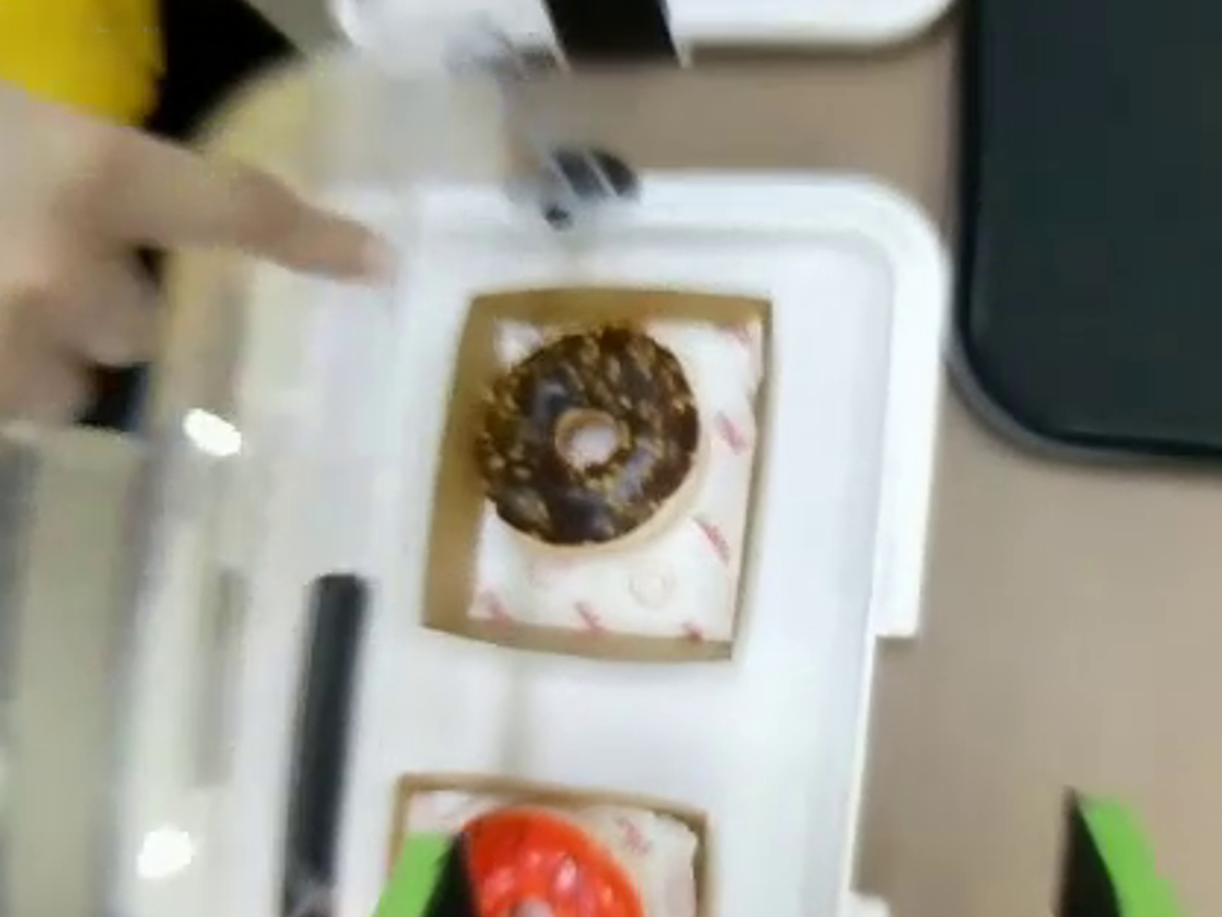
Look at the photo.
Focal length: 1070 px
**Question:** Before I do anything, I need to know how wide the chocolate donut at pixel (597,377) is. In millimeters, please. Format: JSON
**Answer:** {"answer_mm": 88}

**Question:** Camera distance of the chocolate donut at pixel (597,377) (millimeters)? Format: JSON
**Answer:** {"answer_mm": 416}

